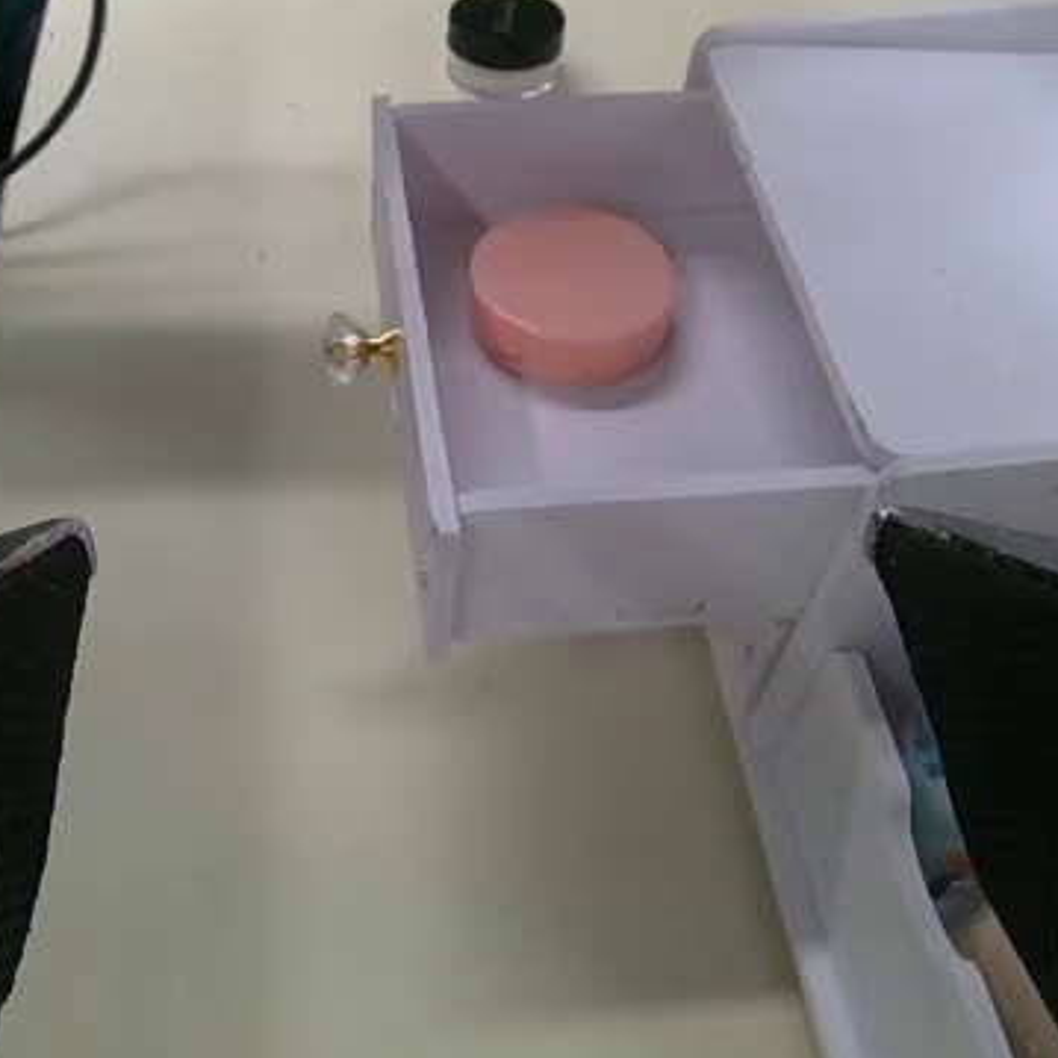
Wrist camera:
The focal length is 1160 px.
The width across the round pink makeup sponge at (573,287) works out to 0.05m.
A string stretched from the round pink makeup sponge at (573,287) to the drawer at (685,493) would measure 0.09m.
Between the drawer at (685,493) and the round pink makeup sponge at (573,287), the more distant from the lens is the round pink makeup sponge.
